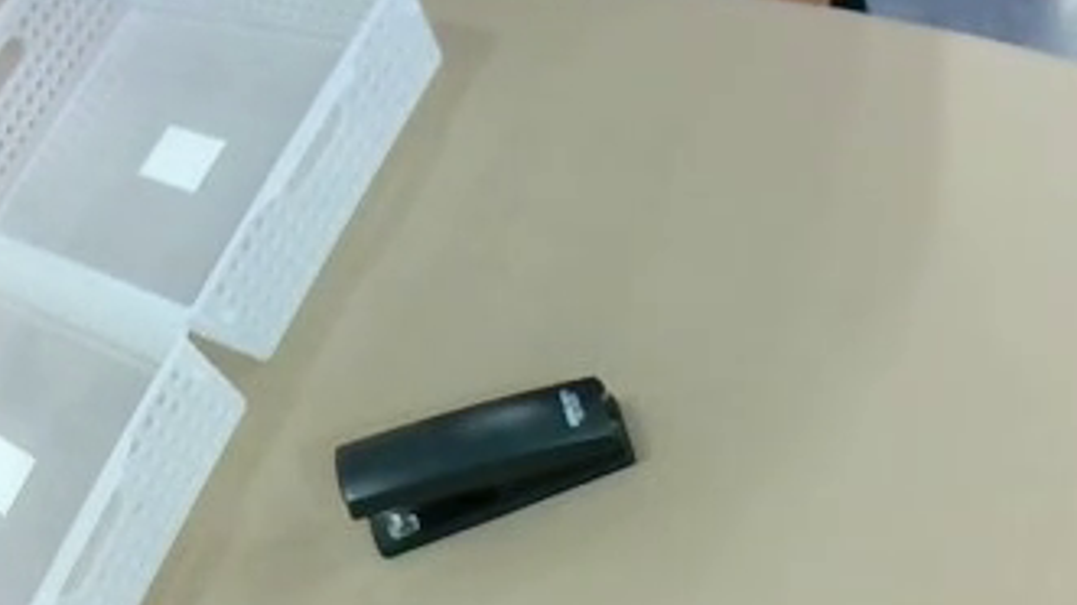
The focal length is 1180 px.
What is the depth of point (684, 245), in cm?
51.9
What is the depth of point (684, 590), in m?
0.459
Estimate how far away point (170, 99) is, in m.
0.685
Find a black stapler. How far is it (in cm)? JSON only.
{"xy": [444, 476], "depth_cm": 46.5}
